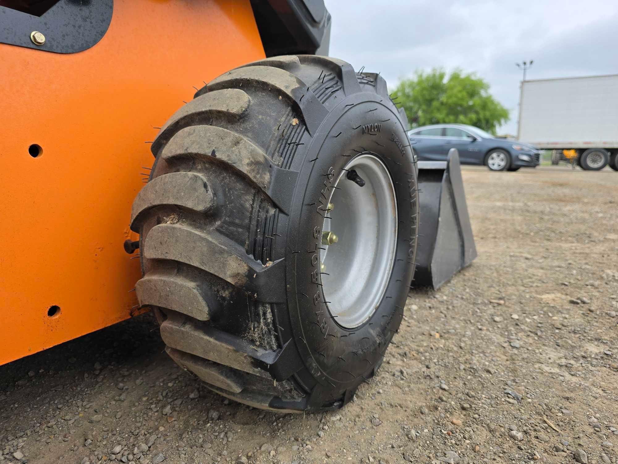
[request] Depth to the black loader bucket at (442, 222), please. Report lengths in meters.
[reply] 1.31
